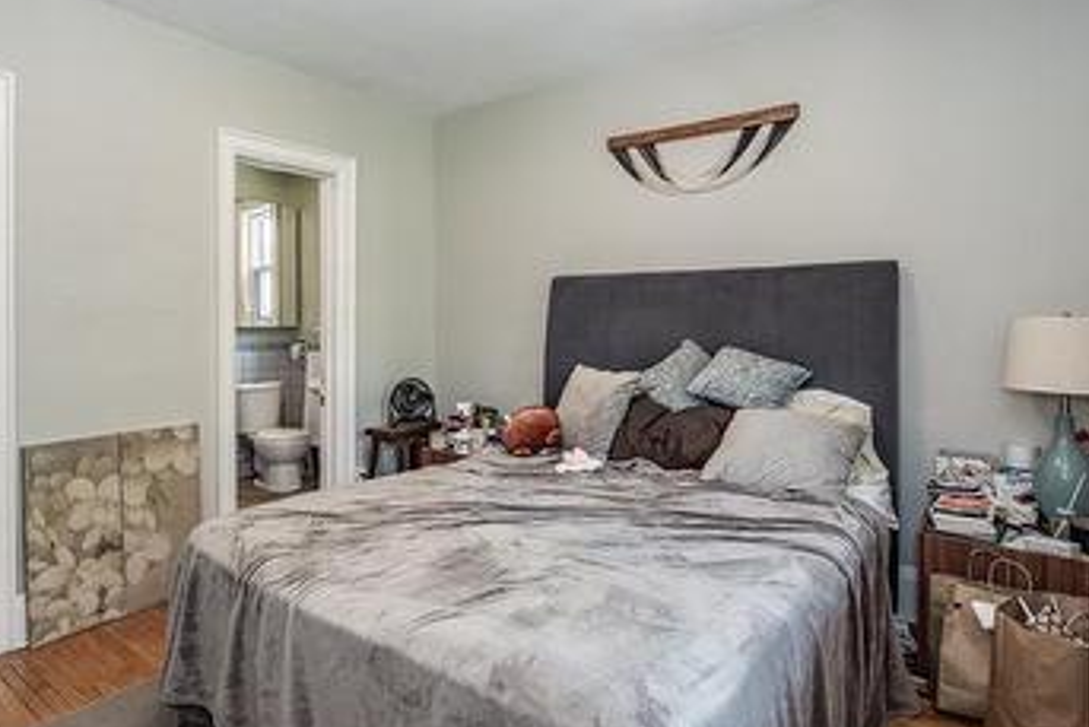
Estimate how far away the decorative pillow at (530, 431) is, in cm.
322.7
